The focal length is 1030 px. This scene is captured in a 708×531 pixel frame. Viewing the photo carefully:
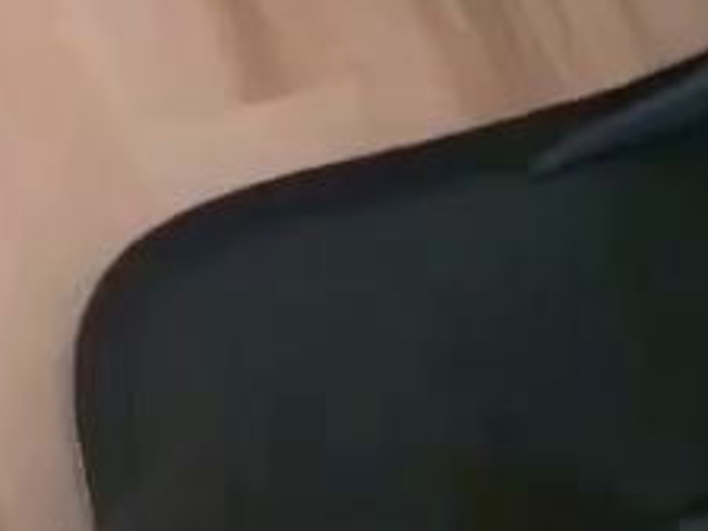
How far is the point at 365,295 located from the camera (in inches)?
7.31

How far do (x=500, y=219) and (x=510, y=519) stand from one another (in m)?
0.113

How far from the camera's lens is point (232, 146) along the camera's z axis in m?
0.203

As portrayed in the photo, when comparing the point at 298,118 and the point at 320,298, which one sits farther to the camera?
the point at 298,118

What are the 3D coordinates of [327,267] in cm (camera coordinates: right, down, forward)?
(-0.5, 0.0, 18.6)

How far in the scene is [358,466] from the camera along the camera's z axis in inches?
6.88

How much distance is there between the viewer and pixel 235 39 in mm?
210

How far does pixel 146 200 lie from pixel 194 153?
0.014 m

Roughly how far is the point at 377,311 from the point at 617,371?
0.144 ft

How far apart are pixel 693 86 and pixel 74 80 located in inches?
4.77

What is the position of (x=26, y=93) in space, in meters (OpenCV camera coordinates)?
(-0.063, -0.033, 0.193)

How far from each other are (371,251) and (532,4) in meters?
0.082

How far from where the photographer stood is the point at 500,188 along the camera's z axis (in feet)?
0.646

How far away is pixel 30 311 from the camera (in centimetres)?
18.1

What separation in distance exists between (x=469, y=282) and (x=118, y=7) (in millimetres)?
89

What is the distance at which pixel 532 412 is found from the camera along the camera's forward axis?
183 mm

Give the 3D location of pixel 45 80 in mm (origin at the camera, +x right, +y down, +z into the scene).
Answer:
(-60, -36, 195)

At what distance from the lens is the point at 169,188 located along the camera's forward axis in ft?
0.644

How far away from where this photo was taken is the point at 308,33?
0.707 ft

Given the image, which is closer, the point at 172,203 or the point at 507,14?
the point at 172,203
